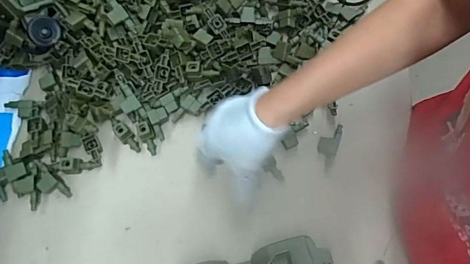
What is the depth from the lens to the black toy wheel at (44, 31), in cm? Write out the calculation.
Edges: (27, 31), (62, 31)
Physical span across the view ≈ 5.0 cm
Apparent span = 62 − 27 = 35 px
Focal length ≈ 400 px
Depth = focal length × physical span ÷ apparent span = 400 × 5.0 ÷ 35 = 57.1 cm
